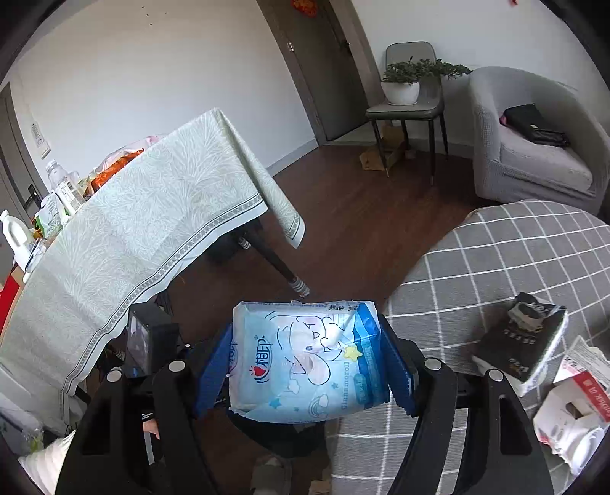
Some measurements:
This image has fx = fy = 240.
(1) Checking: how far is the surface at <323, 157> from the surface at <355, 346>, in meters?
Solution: 2.078
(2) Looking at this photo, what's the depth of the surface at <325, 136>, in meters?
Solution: 2.174
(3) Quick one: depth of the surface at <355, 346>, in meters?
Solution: 0.097
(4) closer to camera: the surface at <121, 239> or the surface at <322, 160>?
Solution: surface at <121, 239>
